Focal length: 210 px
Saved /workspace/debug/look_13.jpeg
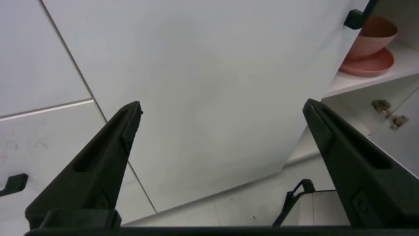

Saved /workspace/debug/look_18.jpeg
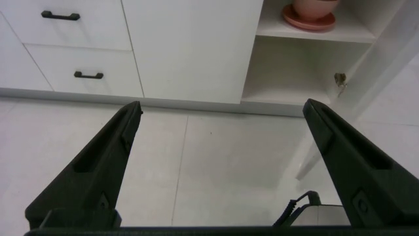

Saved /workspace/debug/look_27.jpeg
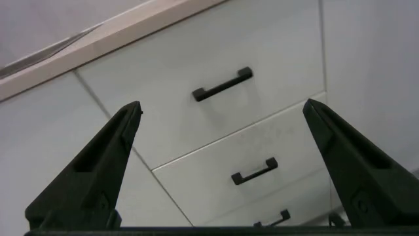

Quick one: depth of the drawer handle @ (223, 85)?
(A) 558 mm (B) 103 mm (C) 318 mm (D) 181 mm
(C)
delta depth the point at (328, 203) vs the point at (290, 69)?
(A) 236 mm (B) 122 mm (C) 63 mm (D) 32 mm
(A)
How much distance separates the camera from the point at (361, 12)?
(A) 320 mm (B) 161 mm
(A)
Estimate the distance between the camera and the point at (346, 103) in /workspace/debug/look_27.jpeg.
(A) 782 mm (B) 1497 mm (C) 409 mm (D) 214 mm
(C)
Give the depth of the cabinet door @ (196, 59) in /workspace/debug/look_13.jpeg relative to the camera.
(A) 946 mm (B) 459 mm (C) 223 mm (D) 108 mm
(C)
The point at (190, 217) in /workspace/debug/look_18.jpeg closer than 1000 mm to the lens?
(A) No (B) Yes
(B)
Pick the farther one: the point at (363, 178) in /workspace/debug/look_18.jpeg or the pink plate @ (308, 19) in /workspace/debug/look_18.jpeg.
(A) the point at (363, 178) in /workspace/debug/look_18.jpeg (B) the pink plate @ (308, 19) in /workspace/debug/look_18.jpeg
(B)
